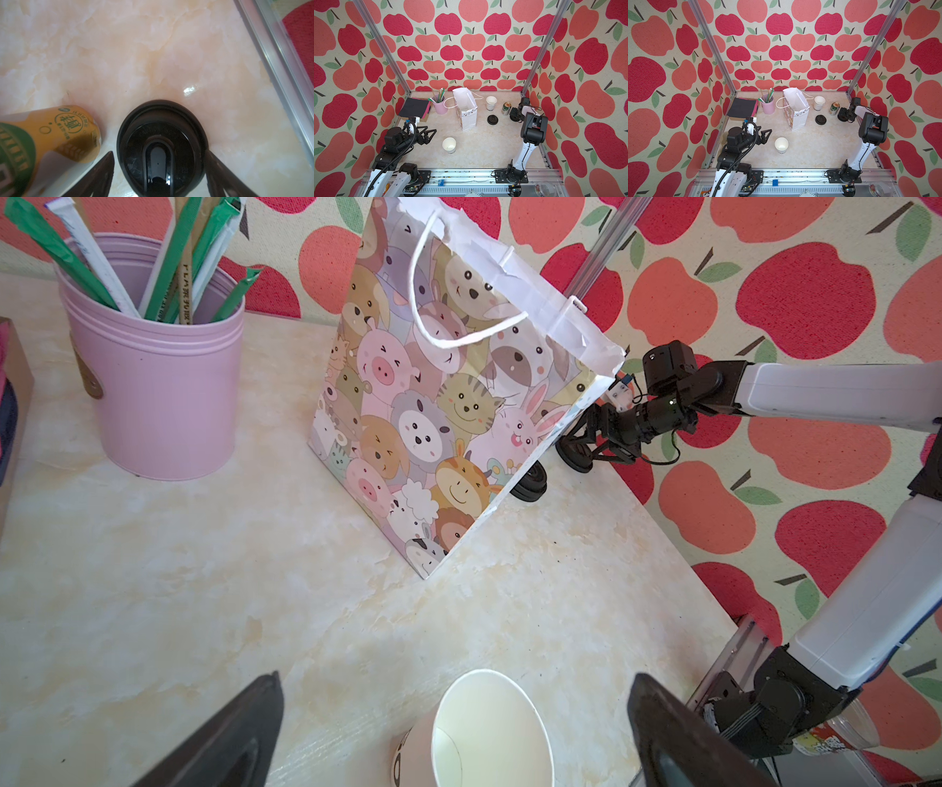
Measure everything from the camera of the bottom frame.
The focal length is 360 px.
- How far off is the takeout coffee cup at column 490, row 742 from the cartoon-animal paper bag at column 437, row 394, in inches?
= 10.6
- Need depth of the cartoon-animal paper bag at column 437, row 394 from the camera. I need it in inches.
= 11.7
- What's the distance from my viewpoint to pixel column 611, row 584, in inches?
= 22.4
- Need the closer of the takeout coffee cup at column 490, row 742 and pixel column 806, row 492 to the camera.
= takeout coffee cup at column 490, row 742
- Need depth of pixel column 730, row 604 from the camera. I need it in inches.
= 29.4
- For this image, determine the depth of pixel column 611, row 691. I need it in inches.
= 17.6
